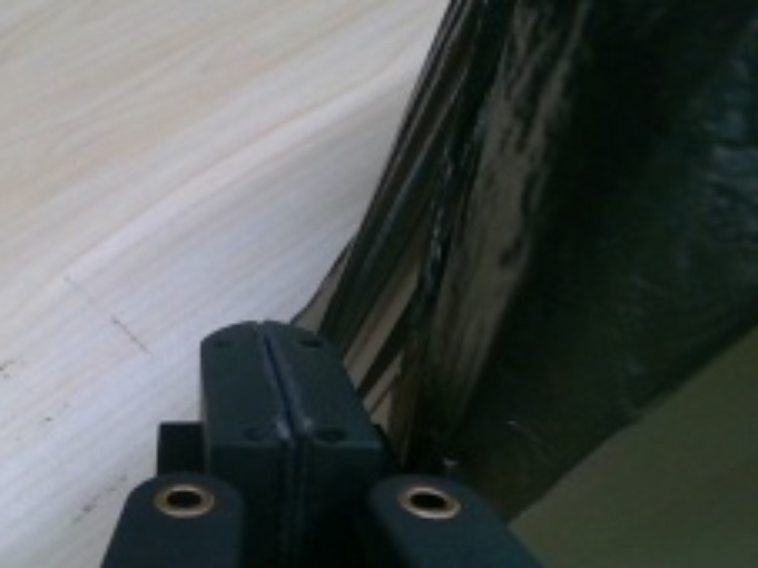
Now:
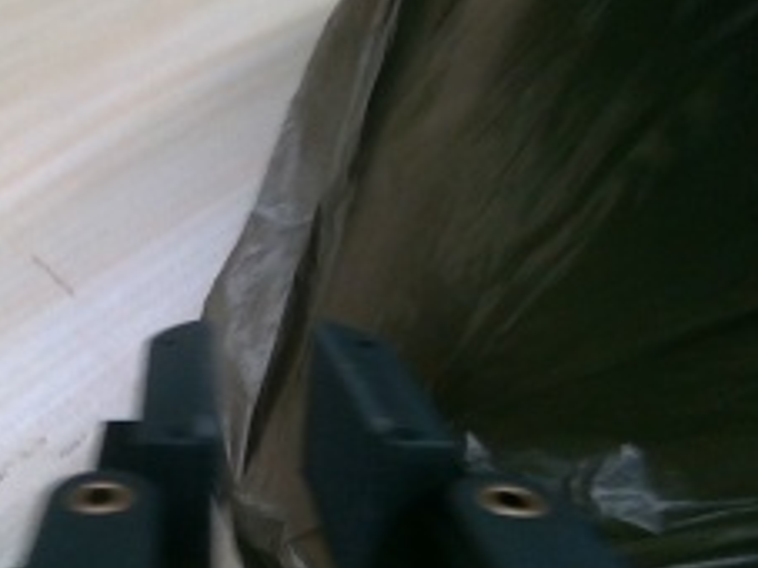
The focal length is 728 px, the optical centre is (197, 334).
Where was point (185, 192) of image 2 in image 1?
[240, 257]
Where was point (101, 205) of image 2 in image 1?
[168, 270]
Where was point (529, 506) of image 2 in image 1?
on the gripper
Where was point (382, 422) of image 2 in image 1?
on the gripper
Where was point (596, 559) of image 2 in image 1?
on the gripper
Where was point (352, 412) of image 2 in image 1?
on the gripper
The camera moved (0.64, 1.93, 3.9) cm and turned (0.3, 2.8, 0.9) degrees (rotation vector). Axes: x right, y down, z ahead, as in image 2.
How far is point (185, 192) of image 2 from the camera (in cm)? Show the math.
In image 1: (240, 257)
Lens distortion: small
Corrected for the turn = (240, 257) rotated by (-0.3, -2.8, -0.9) degrees = (203, 261)
Parallax in y = 261 - 192 = 69 px
Pixels from centre = 261 - 334 = -73 px
Depth = (focal length * move down - pixels from centre * move ahead) / parallax = (728 * 1.93 - (-73) * 3.9) / 69 = (1405.04 - (-284.7)) / 69 = 1689.74 / 69 = 24.5 cm
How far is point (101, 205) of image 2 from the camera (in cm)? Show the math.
In image 1: (168, 270)
Lens distortion: small
Corrected for the turn = (168, 270) rotated by (-0.3, -2.8, -0.9) degrees = (131, 274)
Parallax in y = 274 - 205 = 69 px
Pixels from centre = 274 - 334 = -60 px
Depth = (focal length * move down - pixels from centre * move ahead) / parallax = (728 * 1.93 - (-60) * 3.9) / 69 = (1405.04 - (-234)) / 69 = 1639.04 / 69 = 23.8 cm
